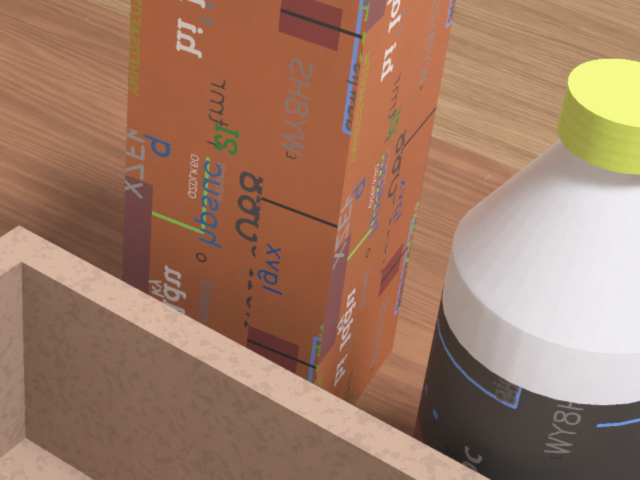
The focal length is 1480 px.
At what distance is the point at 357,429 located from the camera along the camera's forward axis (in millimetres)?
385

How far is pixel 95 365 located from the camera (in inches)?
16.84

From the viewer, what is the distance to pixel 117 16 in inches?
27.10

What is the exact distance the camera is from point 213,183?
0.42 m

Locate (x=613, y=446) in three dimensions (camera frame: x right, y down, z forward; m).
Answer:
(0.074, 0.052, 0.373)

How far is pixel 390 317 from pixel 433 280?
2.32 inches

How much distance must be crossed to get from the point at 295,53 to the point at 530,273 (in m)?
0.09

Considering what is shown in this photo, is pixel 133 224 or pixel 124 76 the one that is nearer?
pixel 133 224

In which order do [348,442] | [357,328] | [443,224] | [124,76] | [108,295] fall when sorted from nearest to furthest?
[348,442] < [108,295] < [357,328] < [443,224] < [124,76]

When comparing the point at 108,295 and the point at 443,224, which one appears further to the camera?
the point at 443,224

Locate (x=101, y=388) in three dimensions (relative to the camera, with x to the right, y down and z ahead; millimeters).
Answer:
(-64, 43, 432)

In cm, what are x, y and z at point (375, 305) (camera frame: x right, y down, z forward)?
(1.8, 2.1, 47.8)

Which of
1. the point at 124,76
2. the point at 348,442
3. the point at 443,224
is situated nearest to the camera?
the point at 348,442

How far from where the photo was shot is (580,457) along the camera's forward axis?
1.225 feet

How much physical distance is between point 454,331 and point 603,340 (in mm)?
42

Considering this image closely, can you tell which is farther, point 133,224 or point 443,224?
point 443,224

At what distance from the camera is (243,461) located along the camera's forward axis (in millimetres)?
410

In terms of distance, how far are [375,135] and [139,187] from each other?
0.240 ft

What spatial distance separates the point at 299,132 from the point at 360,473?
9.2cm

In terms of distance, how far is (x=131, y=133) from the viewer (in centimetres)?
42.2

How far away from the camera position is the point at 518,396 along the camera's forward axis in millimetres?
366

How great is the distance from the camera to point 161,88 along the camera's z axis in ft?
1.34

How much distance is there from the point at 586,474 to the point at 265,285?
110mm
